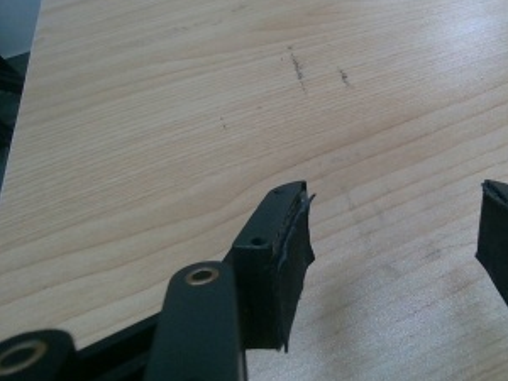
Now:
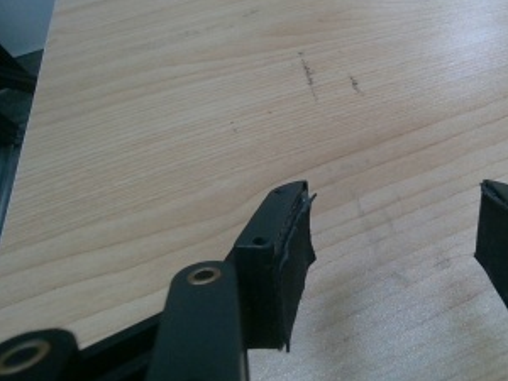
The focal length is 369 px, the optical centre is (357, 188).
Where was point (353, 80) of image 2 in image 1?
[342, 73]
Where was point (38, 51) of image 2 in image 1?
[27, 52]
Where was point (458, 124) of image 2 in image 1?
[448, 115]
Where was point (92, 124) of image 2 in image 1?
[81, 123]
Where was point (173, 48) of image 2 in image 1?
[162, 45]
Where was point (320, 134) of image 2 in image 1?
[310, 128]
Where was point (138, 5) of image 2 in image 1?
[125, 3]
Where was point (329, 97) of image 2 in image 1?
[319, 91]
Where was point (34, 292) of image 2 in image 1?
[25, 292]
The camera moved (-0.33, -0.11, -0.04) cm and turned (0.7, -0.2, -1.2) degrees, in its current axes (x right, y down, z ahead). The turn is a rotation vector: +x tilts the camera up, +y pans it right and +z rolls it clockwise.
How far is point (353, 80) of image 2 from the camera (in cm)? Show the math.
In image 1: (342, 73)
Lens distortion: small
With the camera's turn undone = (342, 73) rotated by (-0.7, 0.2, 1.2) degrees = (346, 78)
Disparity in x = 346 - 353 = -7 px, too small to triangulate
Estimated depth ≈ 19.0 cm
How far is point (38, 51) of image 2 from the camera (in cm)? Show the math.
In image 1: (27, 52)
Lens distortion: small
With the camera's turn undone = (27, 52) rotated by (-0.7, 0.2, 1.2) degrees = (34, 51)
Disparity in x = 34 - 38 = -4 px, too small to triangulate
Estimated depth ≈ 116.2 cm
